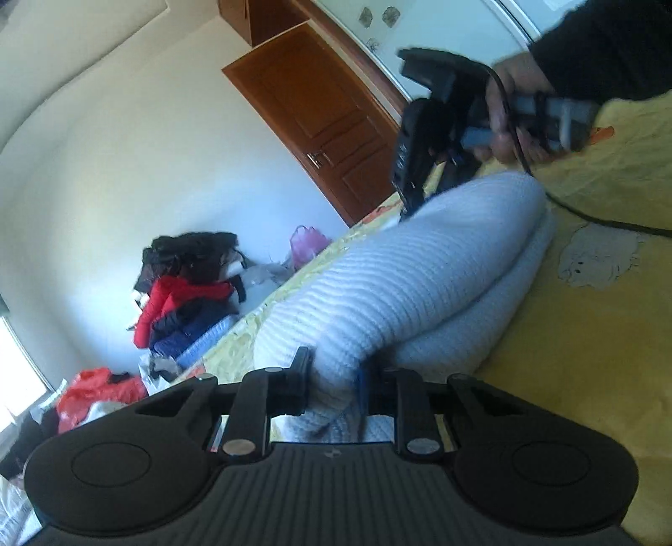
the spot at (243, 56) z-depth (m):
2.12
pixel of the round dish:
not in this picture
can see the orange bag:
yes
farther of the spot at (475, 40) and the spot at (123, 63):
spot at (123, 63)
